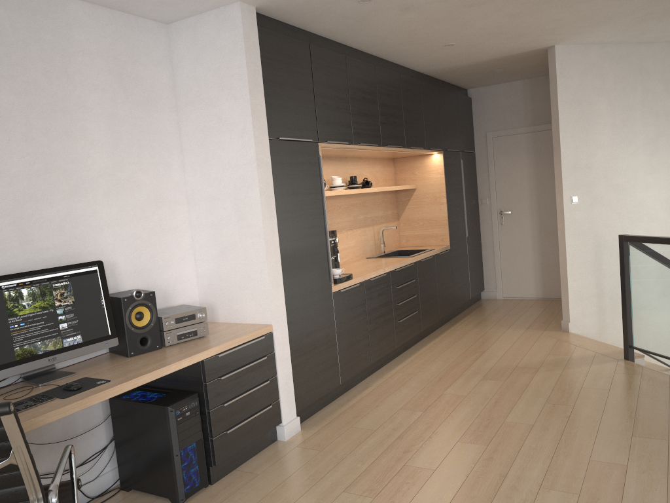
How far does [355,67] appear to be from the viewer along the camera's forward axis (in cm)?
467

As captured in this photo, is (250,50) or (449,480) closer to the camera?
(449,480)

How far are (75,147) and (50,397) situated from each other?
4.47ft

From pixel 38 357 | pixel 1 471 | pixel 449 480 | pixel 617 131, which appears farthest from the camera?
pixel 617 131

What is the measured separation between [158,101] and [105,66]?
0.40m

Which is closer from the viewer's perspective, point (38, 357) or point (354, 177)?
point (38, 357)

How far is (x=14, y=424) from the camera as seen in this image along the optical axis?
1.74 meters

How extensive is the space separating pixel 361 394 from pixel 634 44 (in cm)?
423

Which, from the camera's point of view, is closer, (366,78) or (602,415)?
(602,415)

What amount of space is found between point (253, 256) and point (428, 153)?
328 centimetres

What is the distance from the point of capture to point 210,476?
125 inches

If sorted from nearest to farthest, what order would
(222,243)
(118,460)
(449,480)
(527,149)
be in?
(449,480) < (118,460) < (222,243) < (527,149)

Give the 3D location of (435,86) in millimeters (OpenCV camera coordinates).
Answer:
(1081, -1770, 6242)

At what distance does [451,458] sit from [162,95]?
280 cm

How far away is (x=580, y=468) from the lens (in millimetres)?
2988

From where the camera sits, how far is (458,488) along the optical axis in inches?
114

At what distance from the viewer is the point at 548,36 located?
498cm

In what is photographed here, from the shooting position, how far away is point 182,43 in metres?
3.69

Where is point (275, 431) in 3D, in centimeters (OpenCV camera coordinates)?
(-38, 114, 368)

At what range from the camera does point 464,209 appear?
6963mm

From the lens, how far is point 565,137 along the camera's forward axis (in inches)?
214

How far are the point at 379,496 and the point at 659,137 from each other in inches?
185

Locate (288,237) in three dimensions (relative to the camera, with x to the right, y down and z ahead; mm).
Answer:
(-302, -92, 3796)
